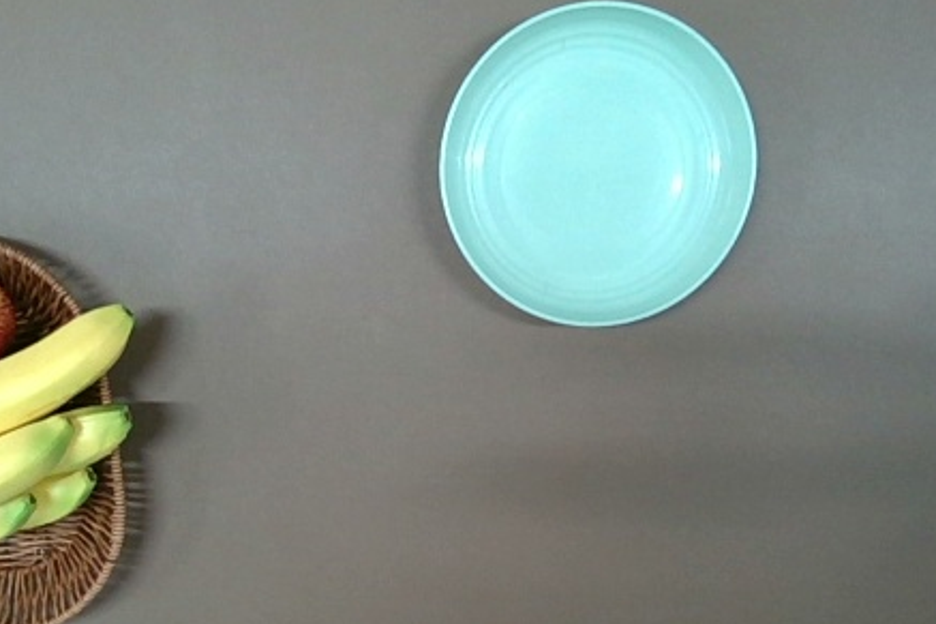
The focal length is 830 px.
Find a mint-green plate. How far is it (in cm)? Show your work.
Location: (596, 168)
Endpoints: (597, 1), (597, 324)
Size in the image = 324 - 1 = 323 px
Physical size ≈ 19.7 cm
Distance = focal length × physical size / size in the image = 830 × 19.7 / 323 = 50.6 cm
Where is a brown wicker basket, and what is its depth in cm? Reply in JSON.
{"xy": [7, 588], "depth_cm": 58.5}
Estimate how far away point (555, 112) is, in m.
0.53
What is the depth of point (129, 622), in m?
0.60
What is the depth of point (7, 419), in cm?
49.7
